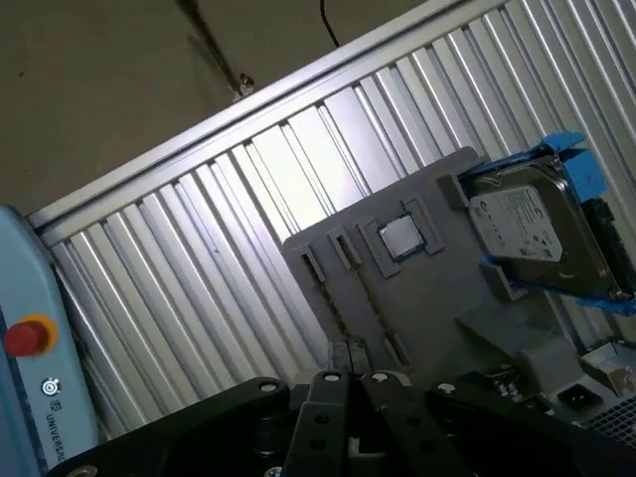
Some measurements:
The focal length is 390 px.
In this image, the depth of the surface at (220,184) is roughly 37.7 cm.
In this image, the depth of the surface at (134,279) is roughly 38.2 cm.
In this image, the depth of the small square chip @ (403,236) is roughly 36.2 cm.
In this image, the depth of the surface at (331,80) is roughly 37.3 cm.
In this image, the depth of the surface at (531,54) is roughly 37.6 cm.
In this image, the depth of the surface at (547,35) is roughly 37.6 cm.
